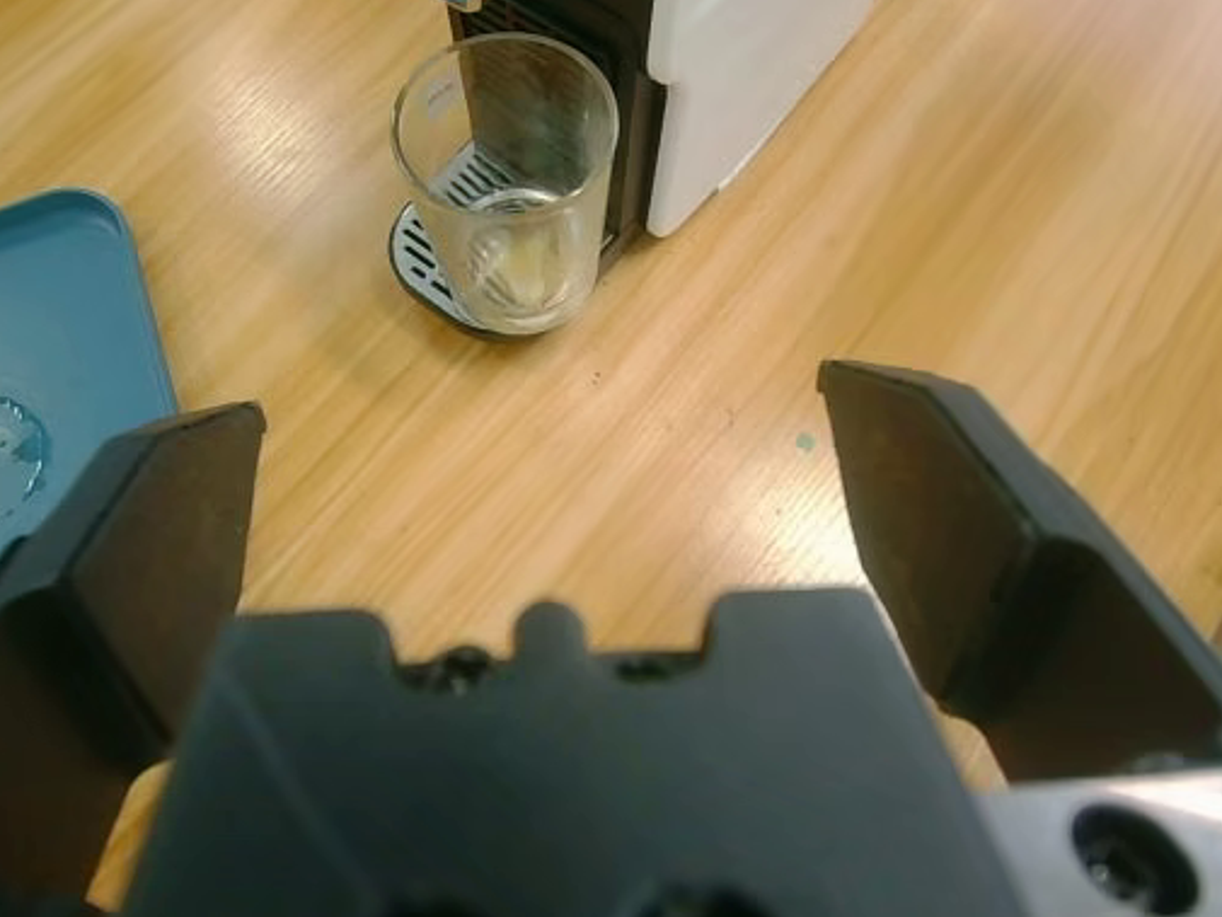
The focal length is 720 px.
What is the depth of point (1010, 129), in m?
0.350
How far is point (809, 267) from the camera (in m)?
0.331
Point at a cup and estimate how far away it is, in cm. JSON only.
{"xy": [506, 117], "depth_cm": 27.9}
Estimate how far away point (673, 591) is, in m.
0.288
